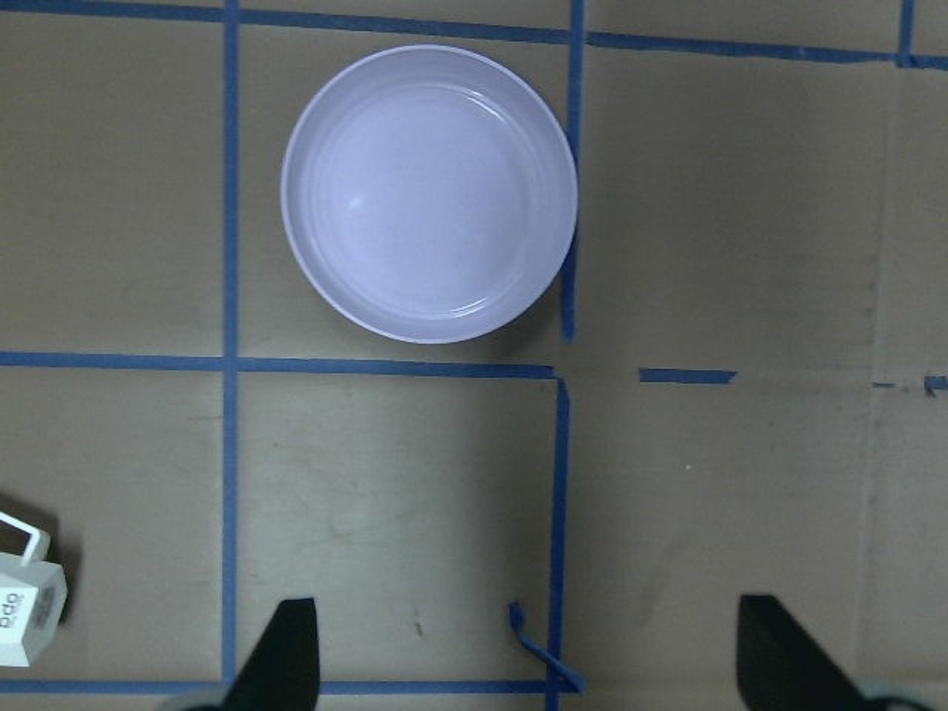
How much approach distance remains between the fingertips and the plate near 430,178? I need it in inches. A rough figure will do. Around 14in to go.
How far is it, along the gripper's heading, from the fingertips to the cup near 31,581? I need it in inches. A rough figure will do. The cup near 31,581: 11in.
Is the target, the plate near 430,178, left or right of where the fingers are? Left!
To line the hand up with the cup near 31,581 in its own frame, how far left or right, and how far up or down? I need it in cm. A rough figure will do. It's 30cm left and 12cm down in the gripper's frame.
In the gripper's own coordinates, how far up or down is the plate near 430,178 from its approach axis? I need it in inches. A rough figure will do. Shift 6in up.
